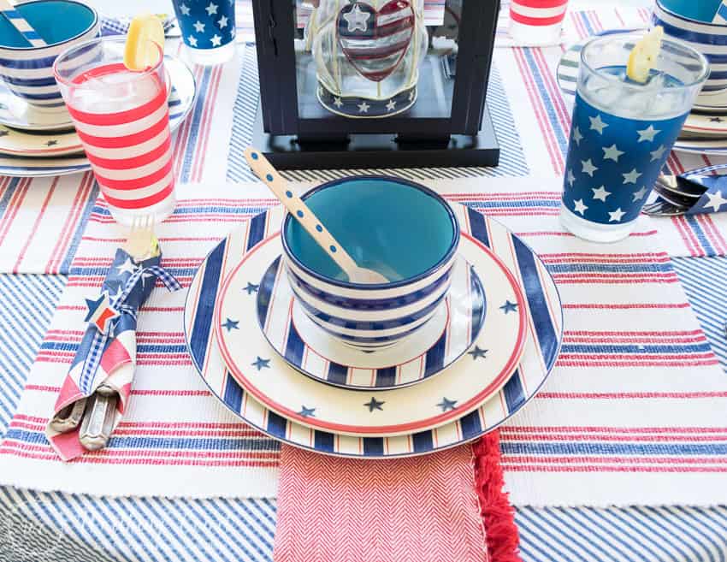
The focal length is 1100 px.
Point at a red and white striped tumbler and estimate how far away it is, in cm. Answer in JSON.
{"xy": [121, 127], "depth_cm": 84.5}
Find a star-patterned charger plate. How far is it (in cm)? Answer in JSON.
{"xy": [399, 444], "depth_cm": 70.3}
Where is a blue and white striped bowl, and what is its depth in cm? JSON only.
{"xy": [380, 246], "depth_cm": 79.4}
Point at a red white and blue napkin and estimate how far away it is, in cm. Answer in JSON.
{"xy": [109, 342], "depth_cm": 77.5}
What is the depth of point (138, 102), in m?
0.849
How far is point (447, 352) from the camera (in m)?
0.746
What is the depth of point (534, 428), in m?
0.736
